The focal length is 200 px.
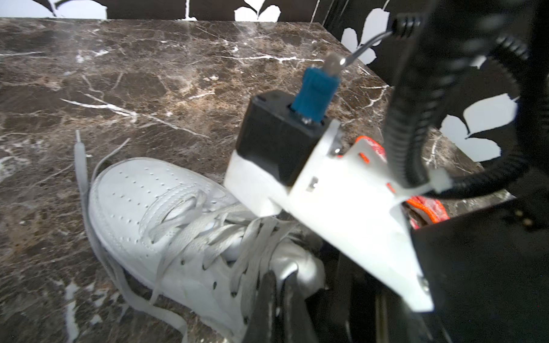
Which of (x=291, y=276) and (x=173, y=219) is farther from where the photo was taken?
(x=173, y=219)

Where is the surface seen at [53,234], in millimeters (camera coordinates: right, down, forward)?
(-185, 49, 173)

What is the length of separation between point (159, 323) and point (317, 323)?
145 millimetres

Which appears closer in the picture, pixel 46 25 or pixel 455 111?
pixel 46 25

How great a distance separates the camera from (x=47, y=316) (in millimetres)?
149

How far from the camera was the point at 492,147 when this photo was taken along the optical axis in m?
0.491

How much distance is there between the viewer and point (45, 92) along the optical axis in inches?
9.20

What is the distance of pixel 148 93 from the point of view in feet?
0.920

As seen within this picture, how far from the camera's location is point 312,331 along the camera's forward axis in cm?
6.4

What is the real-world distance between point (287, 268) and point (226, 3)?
53.9 cm

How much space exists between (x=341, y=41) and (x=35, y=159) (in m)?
0.766

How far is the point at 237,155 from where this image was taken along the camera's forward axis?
8.4 cm

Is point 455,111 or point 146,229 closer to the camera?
point 146,229

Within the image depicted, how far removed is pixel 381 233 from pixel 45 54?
0.417 metres

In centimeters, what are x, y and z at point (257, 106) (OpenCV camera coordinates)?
(-0.6, -2.2, 7.3)

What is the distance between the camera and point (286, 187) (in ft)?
0.263

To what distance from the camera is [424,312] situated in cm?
7.7

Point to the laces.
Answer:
(190,229)
